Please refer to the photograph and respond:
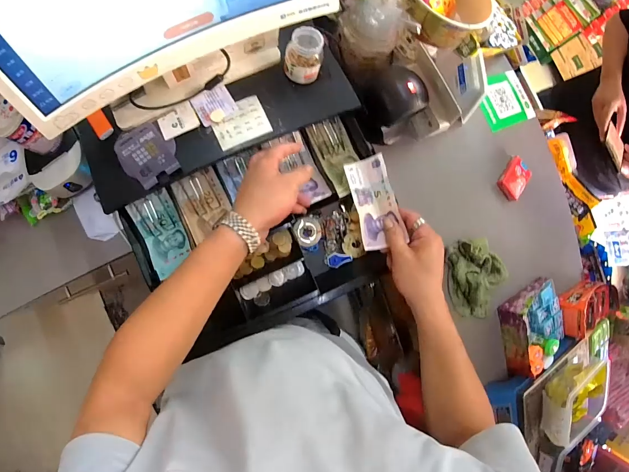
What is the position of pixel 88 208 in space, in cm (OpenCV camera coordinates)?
(-39.2, -5.3, 50.4)

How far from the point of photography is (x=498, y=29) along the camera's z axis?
1.870ft

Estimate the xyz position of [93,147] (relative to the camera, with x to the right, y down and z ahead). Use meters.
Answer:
(-0.313, -0.134, 0.409)

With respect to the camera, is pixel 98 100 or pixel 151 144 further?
pixel 151 144

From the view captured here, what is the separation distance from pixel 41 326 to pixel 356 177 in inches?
52.88

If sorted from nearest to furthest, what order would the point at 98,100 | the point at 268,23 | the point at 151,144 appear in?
the point at 98,100 → the point at 268,23 → the point at 151,144

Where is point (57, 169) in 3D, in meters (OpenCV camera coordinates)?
(-0.401, -0.113, 0.424)

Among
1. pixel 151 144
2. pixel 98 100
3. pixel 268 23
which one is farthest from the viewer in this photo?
pixel 151 144

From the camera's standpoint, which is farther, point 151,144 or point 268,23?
point 151,144

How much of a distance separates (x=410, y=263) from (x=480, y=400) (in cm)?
20.8

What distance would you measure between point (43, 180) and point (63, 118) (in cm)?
21.6

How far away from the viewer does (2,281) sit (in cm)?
49.7

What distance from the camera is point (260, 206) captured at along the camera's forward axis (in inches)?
14.99

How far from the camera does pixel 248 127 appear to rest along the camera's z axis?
1.467ft

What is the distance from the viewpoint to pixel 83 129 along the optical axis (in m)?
0.406

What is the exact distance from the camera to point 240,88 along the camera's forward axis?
0.456 metres

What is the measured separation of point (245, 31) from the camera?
0.327 metres

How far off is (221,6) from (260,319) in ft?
1.426

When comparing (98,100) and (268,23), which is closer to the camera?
(98,100)

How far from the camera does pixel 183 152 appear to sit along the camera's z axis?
440 millimetres

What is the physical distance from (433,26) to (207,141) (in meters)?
0.405

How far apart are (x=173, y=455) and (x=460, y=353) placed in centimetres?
34.6

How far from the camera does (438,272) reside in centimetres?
40.5
